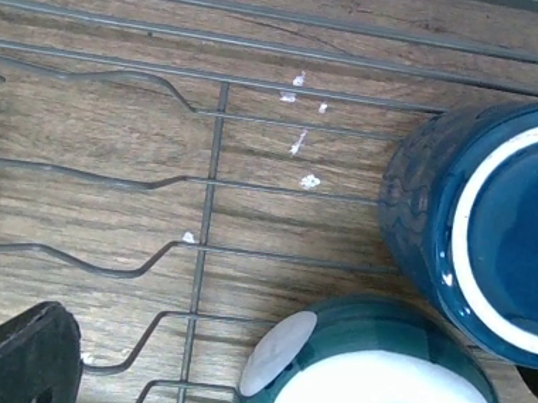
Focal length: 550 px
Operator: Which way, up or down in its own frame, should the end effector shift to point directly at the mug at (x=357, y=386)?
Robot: down
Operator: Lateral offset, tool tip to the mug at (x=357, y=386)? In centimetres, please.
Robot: 1.6 centimetres to the right
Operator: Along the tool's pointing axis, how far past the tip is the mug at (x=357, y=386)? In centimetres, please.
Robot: 6.6 centimetres
